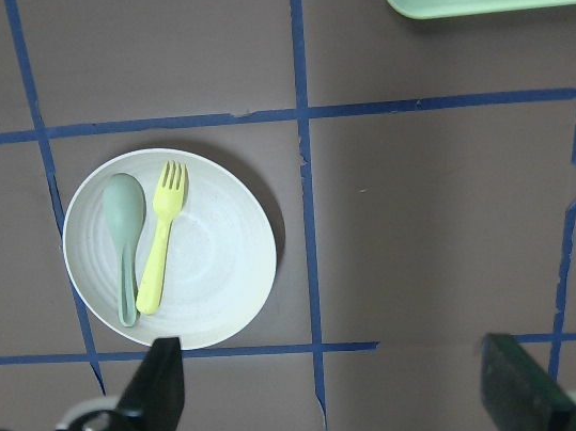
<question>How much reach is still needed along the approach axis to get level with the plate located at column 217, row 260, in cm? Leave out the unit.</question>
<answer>31.8</answer>
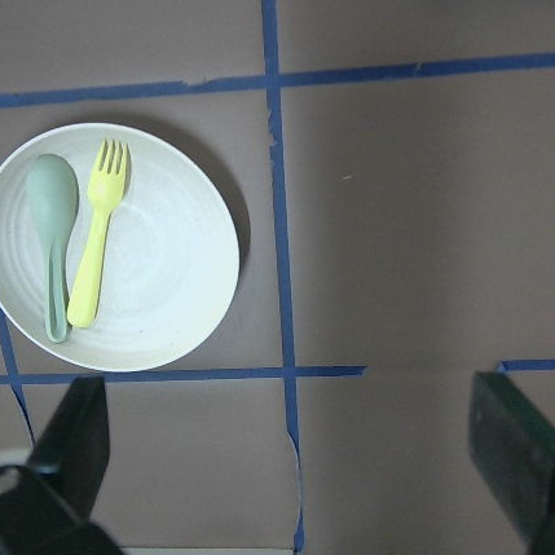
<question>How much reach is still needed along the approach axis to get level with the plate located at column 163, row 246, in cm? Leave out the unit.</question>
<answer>31.2</answer>
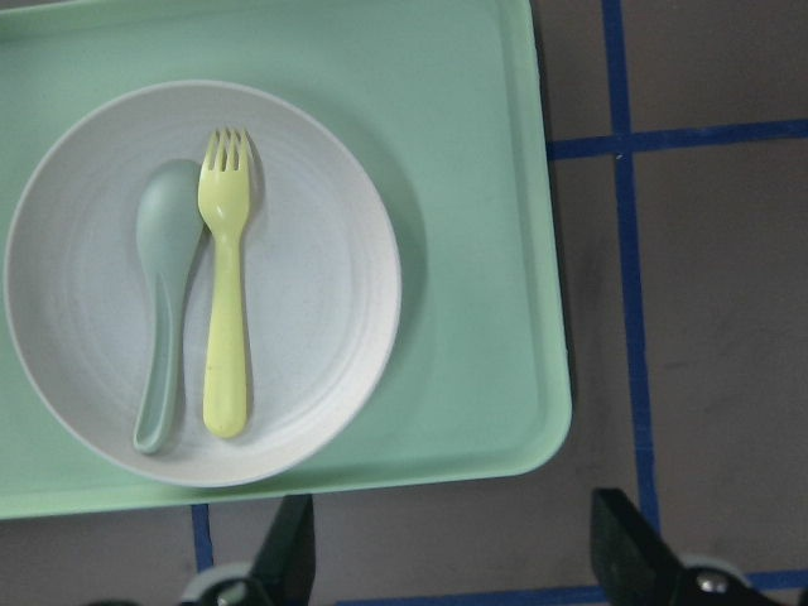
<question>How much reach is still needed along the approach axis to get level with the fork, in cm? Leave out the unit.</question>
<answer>15.0</answer>
